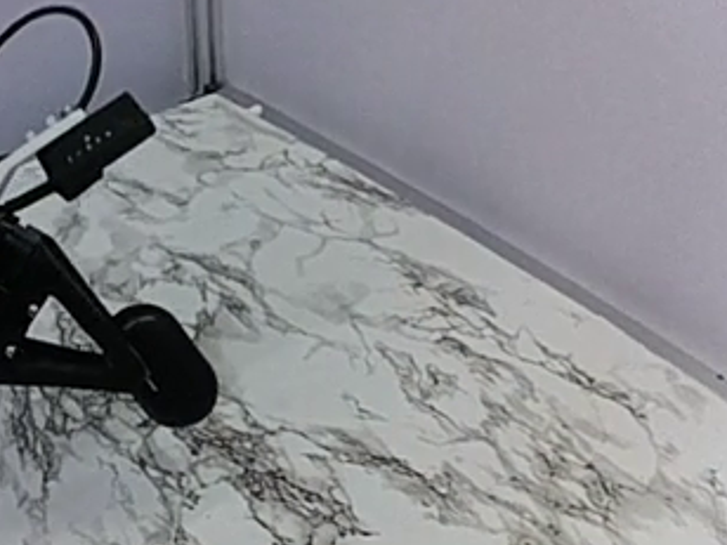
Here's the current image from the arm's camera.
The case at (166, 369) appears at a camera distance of 0.37 metres.
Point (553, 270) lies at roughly 0.68 metres from the camera.
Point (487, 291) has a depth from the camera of 0.64 metres.
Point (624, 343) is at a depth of 0.61 metres.
